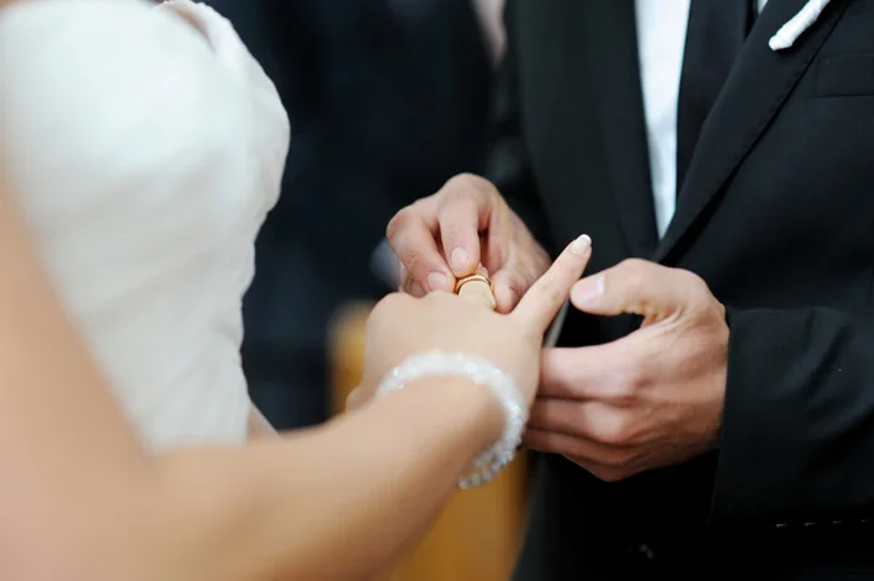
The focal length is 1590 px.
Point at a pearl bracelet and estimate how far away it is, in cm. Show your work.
Location: (481, 379)
Endpoints: (420, 354), (516, 449)
Apparent size = sqrt((516 - 420)**2 + (449 - 354)**2) = 135 px
Actual size ~ 6.0 cm
Depth = focal length * actual size / apparent size = 1590 * 6.0 / 135 = 70.7 cm
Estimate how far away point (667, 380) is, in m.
0.822
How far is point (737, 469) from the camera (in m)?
0.832
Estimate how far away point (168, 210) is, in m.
0.675
